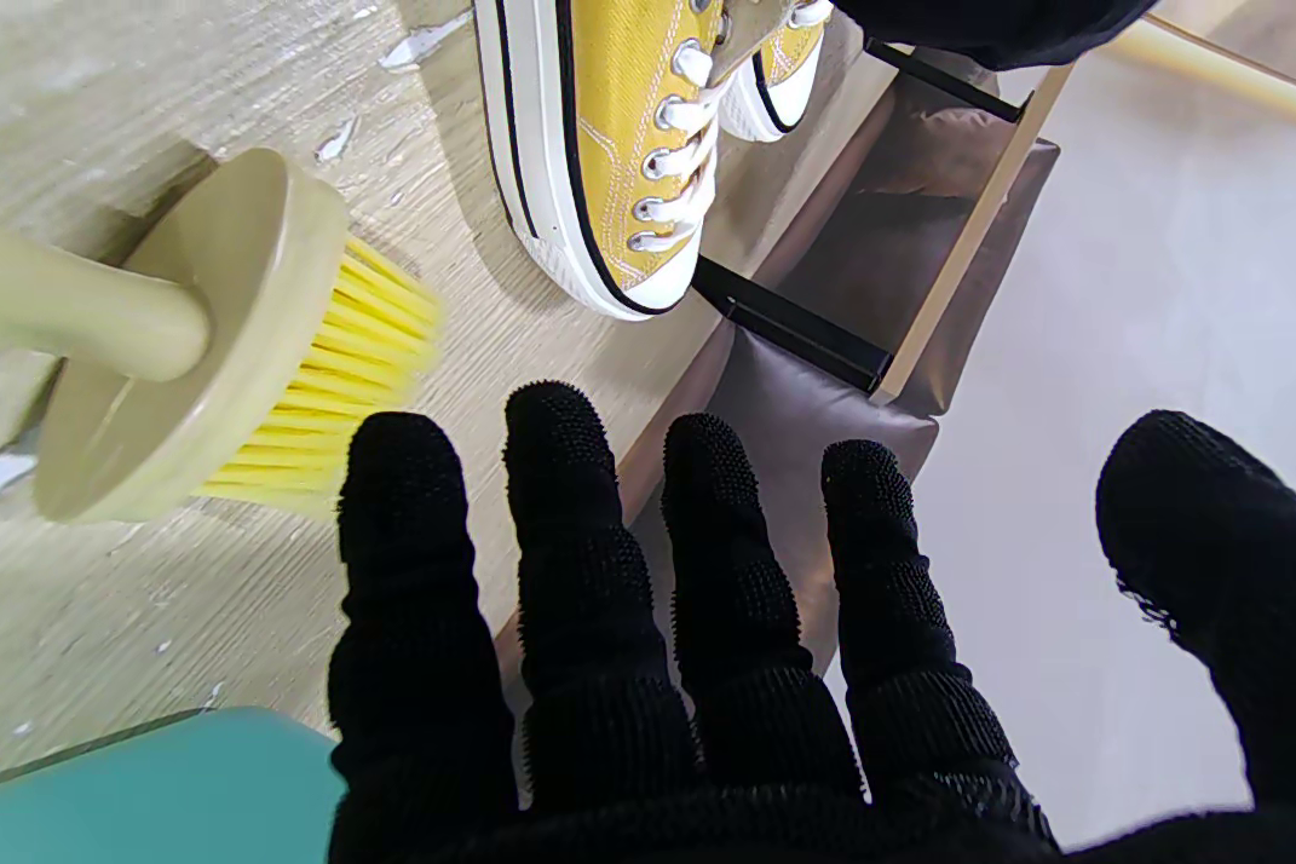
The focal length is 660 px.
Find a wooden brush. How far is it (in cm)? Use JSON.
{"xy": [199, 351], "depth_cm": 13.0}
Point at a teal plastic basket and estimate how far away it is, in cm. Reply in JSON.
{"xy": [139, 788], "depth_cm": 17.7}
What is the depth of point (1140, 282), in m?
0.667
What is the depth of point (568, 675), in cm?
9.1
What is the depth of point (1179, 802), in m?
0.475
